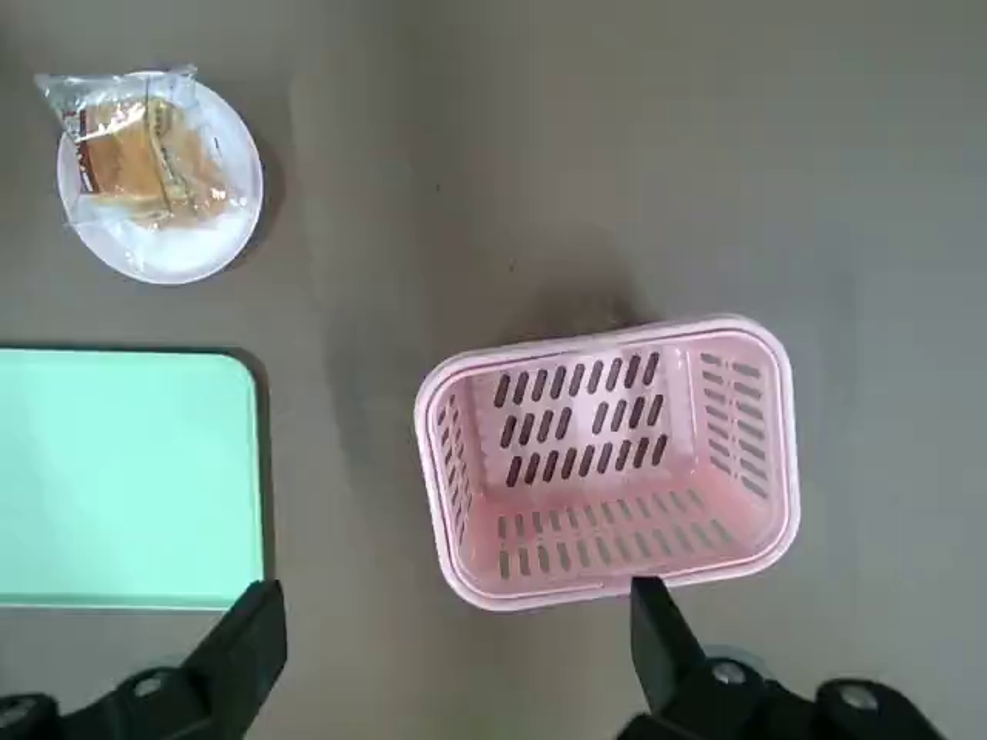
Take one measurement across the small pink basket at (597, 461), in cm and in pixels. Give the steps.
Physical size ~ 27.5 cm
Edges: (428, 490), (793, 436)
Size in the image = sqrt((793 - 428)**2 + (490 - 436)**2) = 369 px
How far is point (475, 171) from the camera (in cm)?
55.0
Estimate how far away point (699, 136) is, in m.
0.55
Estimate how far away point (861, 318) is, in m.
0.57
